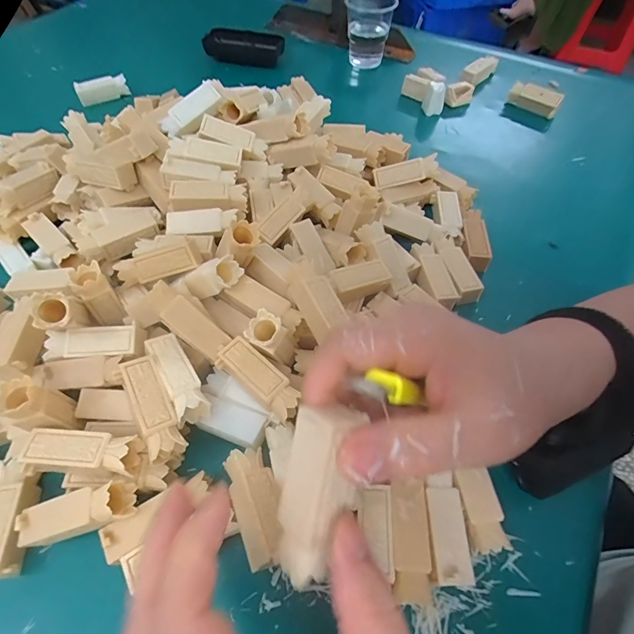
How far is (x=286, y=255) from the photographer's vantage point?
30.1 cm

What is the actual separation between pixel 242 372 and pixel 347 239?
0.468 ft

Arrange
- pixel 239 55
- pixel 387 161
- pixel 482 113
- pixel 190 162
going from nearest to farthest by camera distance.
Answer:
1. pixel 190 162
2. pixel 387 161
3. pixel 482 113
4. pixel 239 55

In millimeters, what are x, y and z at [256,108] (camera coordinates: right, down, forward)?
(-60, -207, 382)

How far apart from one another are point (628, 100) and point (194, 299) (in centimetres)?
60.2

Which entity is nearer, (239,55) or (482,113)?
(482,113)

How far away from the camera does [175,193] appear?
0.31 m

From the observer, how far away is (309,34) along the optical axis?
0.61m

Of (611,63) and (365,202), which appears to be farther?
(611,63)

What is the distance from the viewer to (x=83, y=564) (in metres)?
0.23

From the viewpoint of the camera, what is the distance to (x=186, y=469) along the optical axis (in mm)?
248

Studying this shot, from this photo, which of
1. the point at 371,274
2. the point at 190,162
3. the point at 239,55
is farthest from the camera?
the point at 239,55

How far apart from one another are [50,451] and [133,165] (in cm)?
23.6

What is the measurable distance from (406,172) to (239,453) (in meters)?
0.29

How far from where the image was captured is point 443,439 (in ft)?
0.45

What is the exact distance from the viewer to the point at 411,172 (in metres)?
0.36

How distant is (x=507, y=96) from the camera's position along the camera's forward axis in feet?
1.58

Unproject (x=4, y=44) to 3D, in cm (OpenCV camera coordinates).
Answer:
(-72.2, -63.1, 89.0)

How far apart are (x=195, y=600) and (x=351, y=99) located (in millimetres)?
595

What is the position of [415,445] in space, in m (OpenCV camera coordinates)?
(0.034, 0.044, 0.134)

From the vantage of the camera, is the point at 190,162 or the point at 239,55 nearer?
the point at 190,162

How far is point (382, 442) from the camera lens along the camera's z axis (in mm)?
135

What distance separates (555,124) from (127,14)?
86.7 centimetres
